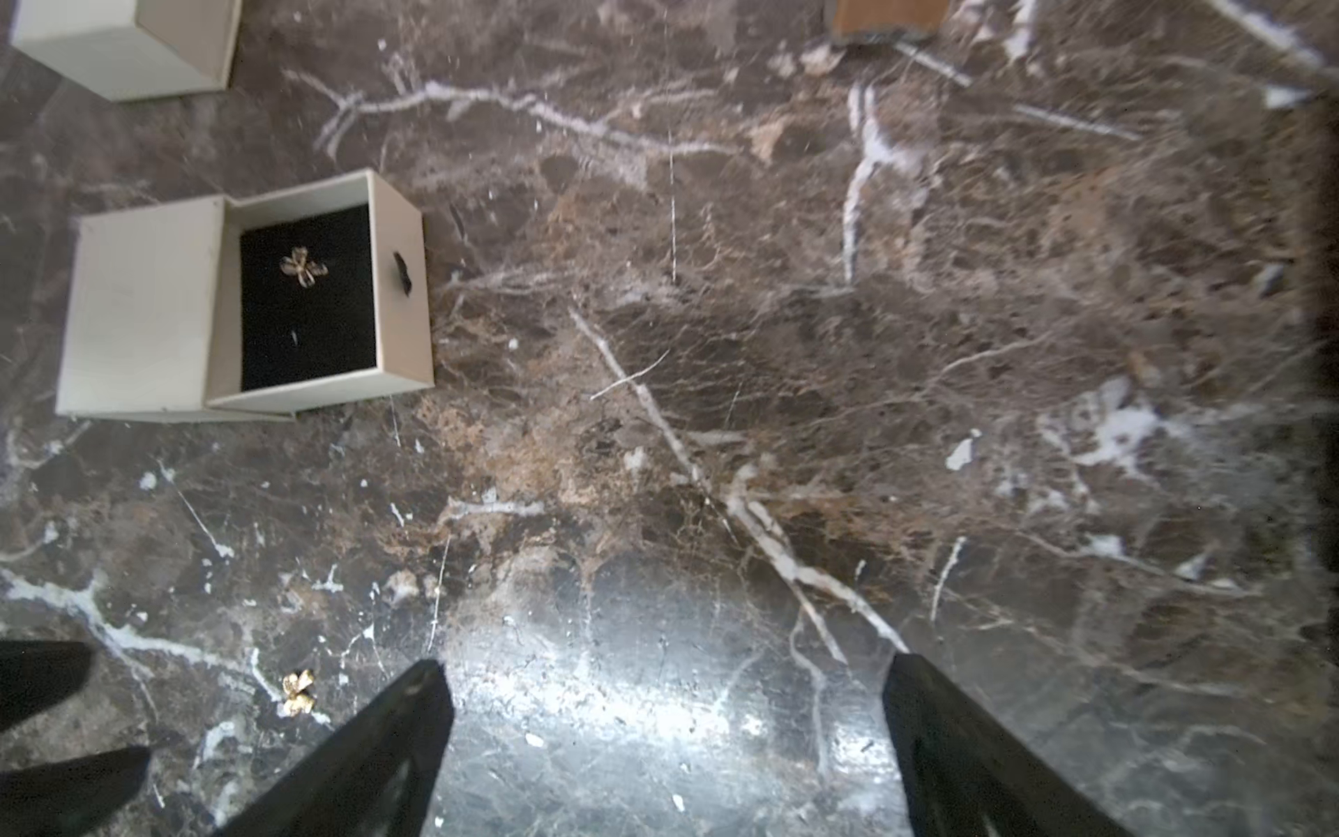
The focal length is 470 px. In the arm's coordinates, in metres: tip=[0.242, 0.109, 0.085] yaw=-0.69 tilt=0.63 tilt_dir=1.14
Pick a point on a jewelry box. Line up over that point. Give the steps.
Jewelry box: pixel (139, 305)
Spot straight below the gripper: (709, 597)
Error right in the image ≈ -0.221 m
Error up in the image ≈ 0.101 m
Image right, in the arm's axes = (cos(yaw), sin(yaw)) = (cos(-0.69), sin(-0.69)) = (0.771, -0.637)
Image up, in the arm's axes = (-sin(yaw), cos(yaw)) = (0.637, 0.771)
Move = error right × image right + error up × image up = -0.221 × (0.771, -0.637) + 0.101 × (0.637, 0.771) = (-0.106, 0.219) m
New position = tip + move = (0.242, 0.109) + (-0.106, 0.219) = (0.136, 0.328) m
Distance to move = √((-0.106)² + 0.219²) = 0.243 m
Already lined up (within 0.02 m)? 0.243 ≥ 0.02, so no
